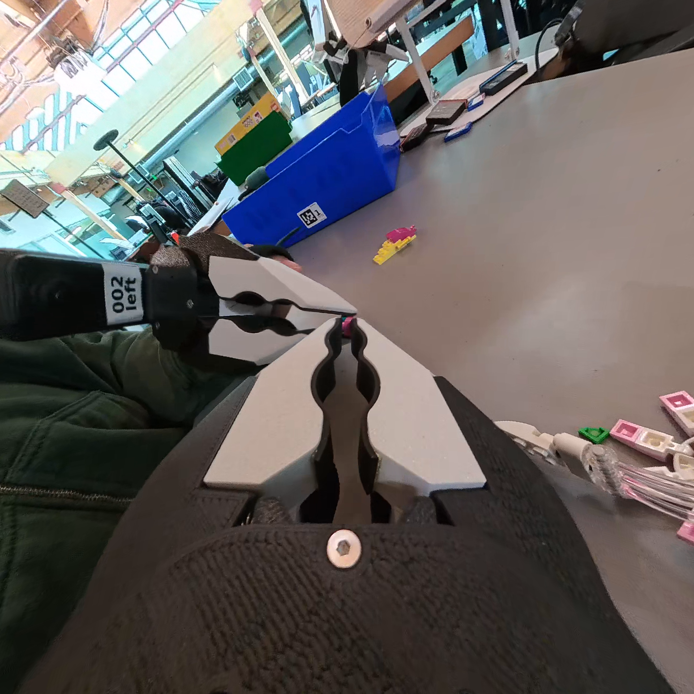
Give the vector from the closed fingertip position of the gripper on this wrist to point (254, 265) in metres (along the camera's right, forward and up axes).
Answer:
(-0.053, 0.016, 0.034)

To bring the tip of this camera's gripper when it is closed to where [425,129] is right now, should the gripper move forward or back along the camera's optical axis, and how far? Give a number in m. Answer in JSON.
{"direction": "forward", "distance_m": 0.323}

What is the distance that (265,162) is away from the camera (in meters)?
1.06

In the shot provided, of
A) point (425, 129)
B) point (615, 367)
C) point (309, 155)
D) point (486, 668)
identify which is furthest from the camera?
point (425, 129)

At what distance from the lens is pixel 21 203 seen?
3258 millimetres

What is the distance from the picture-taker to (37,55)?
3.81 meters

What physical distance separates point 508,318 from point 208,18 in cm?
716.6

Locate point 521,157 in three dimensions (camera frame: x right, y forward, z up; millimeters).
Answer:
(175, 292, 190)

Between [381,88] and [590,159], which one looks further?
[381,88]

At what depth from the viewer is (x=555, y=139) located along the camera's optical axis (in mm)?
279

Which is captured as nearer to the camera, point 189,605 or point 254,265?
point 189,605

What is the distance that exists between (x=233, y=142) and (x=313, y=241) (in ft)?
2.79

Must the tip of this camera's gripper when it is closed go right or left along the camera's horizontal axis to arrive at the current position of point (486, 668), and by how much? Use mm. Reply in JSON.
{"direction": "right", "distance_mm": 19}

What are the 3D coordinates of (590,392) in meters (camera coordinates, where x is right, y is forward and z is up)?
(0.112, 0.134, -0.021)

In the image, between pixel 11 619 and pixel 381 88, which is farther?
pixel 381 88

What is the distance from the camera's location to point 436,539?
0.168 ft

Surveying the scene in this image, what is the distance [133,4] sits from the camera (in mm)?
4028

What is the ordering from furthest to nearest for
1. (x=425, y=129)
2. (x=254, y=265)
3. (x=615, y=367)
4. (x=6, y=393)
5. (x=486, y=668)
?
(x=425, y=129)
(x=6, y=393)
(x=254, y=265)
(x=615, y=367)
(x=486, y=668)

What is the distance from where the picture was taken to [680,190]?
174mm

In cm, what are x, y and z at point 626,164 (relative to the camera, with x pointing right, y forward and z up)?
(20.1, 21.0, 13.1)

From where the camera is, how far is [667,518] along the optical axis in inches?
3.89

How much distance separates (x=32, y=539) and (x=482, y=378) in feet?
0.88

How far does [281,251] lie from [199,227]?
546 millimetres

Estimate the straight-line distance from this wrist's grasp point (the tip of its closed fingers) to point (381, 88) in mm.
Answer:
483

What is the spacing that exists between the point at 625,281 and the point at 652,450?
97 millimetres

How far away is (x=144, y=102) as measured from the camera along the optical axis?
4824 mm

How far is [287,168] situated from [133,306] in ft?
1.01
